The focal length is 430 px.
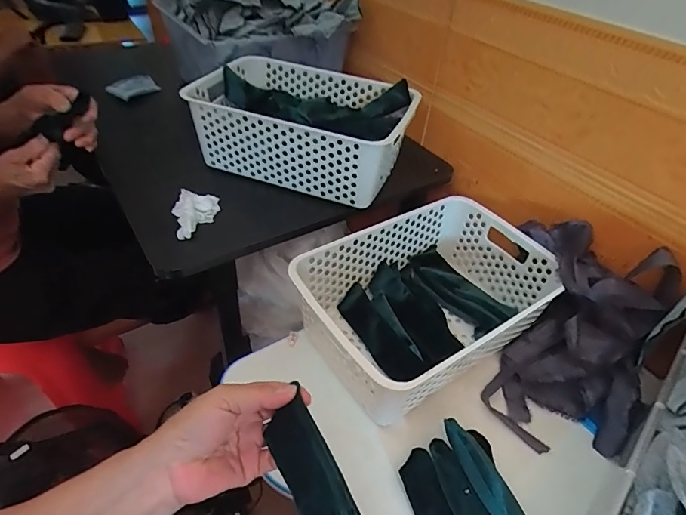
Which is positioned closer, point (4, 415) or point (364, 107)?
point (364, 107)

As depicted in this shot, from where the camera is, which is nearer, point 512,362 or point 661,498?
point 661,498

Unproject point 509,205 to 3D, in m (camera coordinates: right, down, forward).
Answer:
(0.275, -0.086, 0.704)

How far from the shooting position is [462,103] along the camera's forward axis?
0.728 metres

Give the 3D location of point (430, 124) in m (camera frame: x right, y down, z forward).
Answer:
(0.163, -0.247, 0.790)

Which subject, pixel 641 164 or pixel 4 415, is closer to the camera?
pixel 641 164

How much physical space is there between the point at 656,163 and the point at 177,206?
59.4 centimetres

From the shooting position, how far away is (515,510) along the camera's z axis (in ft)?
1.299

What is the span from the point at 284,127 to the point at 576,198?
0.425m

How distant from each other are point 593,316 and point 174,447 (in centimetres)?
50.0

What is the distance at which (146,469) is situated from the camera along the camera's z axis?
11.99 inches

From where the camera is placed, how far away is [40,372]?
82.8 cm

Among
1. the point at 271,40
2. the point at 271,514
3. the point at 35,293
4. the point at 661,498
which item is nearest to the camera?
the point at 661,498

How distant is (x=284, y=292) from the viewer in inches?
23.72

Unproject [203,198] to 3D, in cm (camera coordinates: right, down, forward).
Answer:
(-19.2, -8.2, 58.6)

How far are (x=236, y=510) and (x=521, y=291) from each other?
784 mm

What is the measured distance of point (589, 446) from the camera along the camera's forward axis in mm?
476

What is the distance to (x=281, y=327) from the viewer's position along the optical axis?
62.4 centimetres

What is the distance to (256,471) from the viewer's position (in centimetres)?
34.9

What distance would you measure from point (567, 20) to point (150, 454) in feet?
2.406

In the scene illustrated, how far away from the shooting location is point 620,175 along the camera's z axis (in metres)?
0.552

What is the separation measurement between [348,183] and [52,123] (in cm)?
50.7

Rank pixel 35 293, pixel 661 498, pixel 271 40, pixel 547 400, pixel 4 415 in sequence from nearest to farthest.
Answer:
pixel 661 498, pixel 547 400, pixel 35 293, pixel 271 40, pixel 4 415
